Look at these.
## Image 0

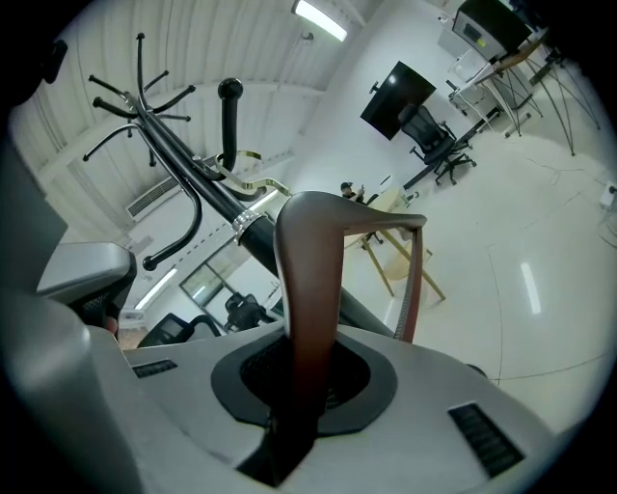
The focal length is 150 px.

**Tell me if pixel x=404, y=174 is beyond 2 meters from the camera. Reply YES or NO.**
YES

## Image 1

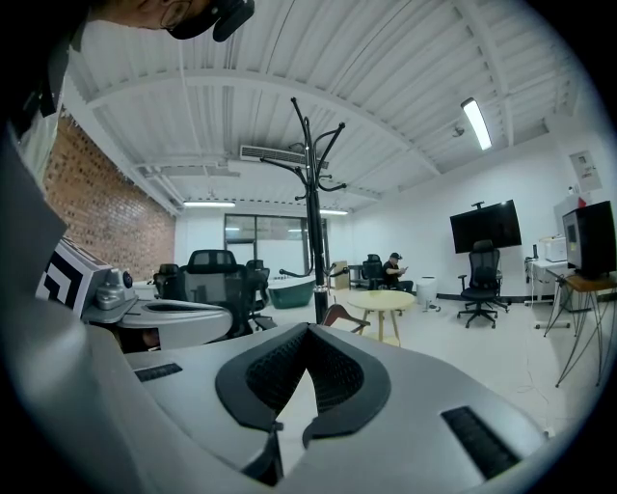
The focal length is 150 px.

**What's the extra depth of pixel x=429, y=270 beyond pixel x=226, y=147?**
1.00 meters

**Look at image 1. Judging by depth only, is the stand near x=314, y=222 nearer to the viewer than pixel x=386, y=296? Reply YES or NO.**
YES

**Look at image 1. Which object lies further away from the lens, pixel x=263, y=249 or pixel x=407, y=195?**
pixel x=263, y=249

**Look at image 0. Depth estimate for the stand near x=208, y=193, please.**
0.18 meters

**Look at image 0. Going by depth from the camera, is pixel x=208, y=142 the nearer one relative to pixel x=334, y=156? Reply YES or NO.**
YES

